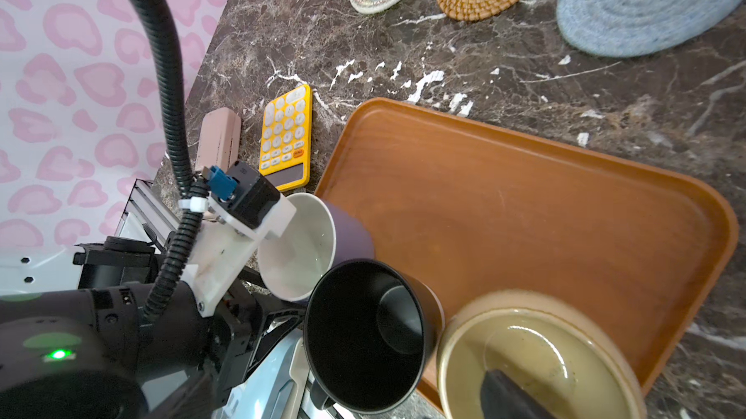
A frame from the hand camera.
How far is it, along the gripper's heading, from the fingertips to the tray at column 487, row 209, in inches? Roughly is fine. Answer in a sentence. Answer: Along the gripper's pointing direction, the tray at column 487, row 209 lies ahead of the fingertips by 6in.
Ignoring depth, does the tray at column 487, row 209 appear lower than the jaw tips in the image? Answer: No.
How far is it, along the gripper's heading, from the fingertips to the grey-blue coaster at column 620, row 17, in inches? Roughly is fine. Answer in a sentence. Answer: Along the gripper's pointing direction, the grey-blue coaster at column 620, row 17 lies ahead of the fingertips by 8in.
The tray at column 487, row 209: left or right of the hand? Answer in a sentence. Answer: To grasp the tray at column 487, row 209, the jaws have to slide right.
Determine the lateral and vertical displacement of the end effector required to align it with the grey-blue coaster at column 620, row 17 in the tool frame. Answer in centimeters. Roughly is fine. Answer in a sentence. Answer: To line the gripper up with the grey-blue coaster at column 620, row 17 in its own frame, it should move 21cm to the right and 13cm up.
